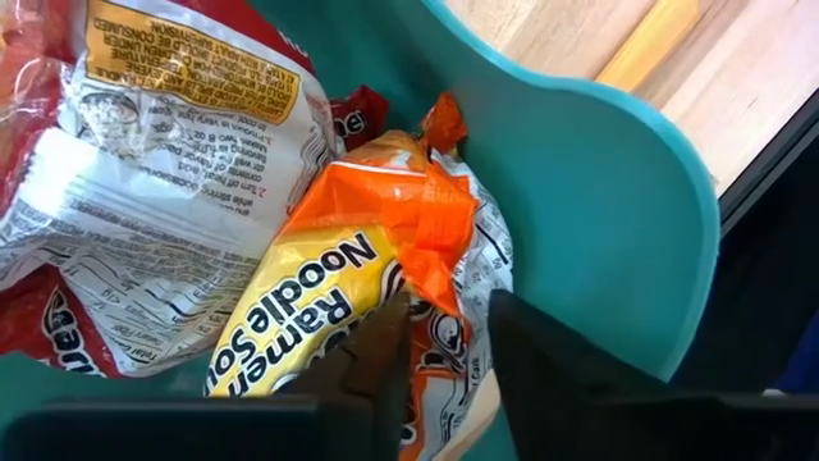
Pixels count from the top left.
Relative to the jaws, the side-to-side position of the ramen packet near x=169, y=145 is 5.9 cm to the left.
